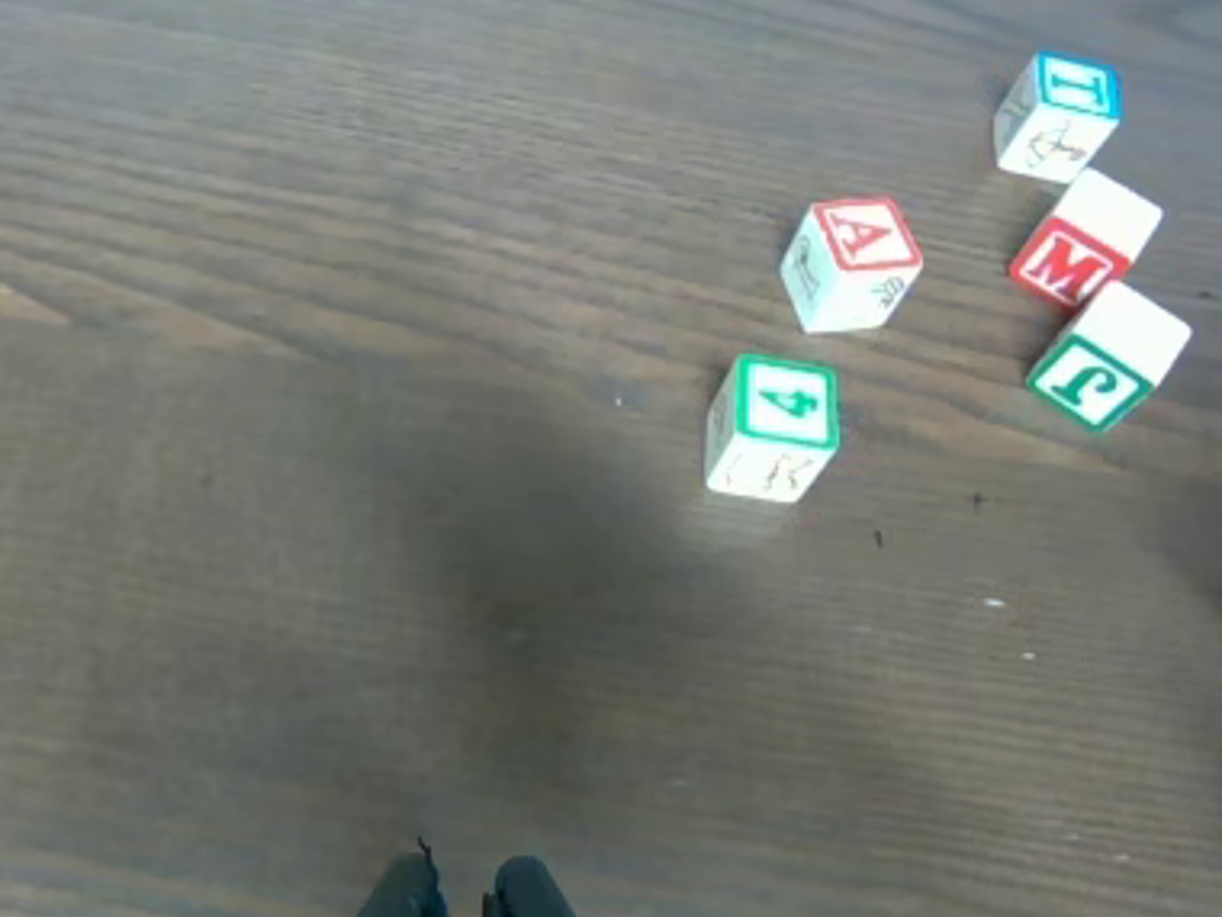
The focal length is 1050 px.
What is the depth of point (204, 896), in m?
0.253
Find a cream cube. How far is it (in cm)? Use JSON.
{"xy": [1098, 374], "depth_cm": 32.8}
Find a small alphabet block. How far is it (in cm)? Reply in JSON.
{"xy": [770, 429], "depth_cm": 29.5}
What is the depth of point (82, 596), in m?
0.285
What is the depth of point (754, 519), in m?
0.316
